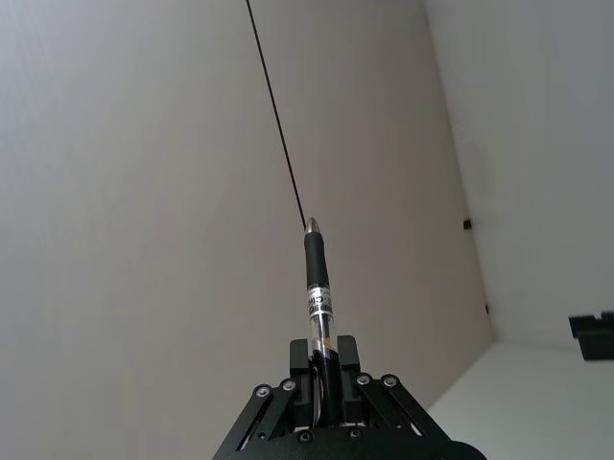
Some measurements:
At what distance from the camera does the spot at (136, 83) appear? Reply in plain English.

Depth: 15.1 inches.

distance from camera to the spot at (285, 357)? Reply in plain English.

Estimated at 17.9 inches.

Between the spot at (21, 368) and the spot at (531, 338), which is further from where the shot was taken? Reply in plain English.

The farther one is the spot at (531, 338).

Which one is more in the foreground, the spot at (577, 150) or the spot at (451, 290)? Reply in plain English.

The spot at (577, 150) is closer to the camera.

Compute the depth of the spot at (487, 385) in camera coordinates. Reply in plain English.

Its depth is about 25.0 inches.

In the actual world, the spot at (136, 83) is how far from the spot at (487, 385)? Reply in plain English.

Just about 26.9 inches.

